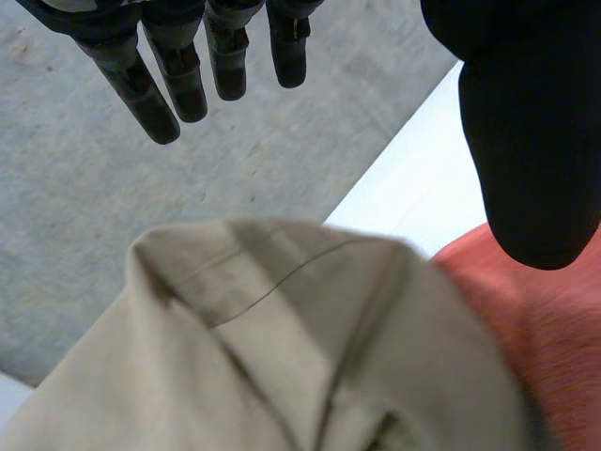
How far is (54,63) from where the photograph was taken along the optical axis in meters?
0.406

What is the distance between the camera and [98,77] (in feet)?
1.374

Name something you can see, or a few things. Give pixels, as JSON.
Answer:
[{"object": "orange towel", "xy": [554, 329]}]

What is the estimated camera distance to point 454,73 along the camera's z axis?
532 mm

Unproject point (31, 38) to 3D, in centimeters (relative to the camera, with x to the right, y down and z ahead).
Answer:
(-29.4, -20.7, 39.8)

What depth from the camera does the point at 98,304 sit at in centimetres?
48.0

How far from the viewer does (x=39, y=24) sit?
1.301 feet

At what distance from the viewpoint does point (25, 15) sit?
0.391 m

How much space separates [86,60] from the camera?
41.3 cm

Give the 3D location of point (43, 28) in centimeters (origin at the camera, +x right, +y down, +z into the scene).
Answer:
(-28.0, -21.8, 39.8)

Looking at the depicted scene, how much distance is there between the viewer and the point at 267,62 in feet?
1.533
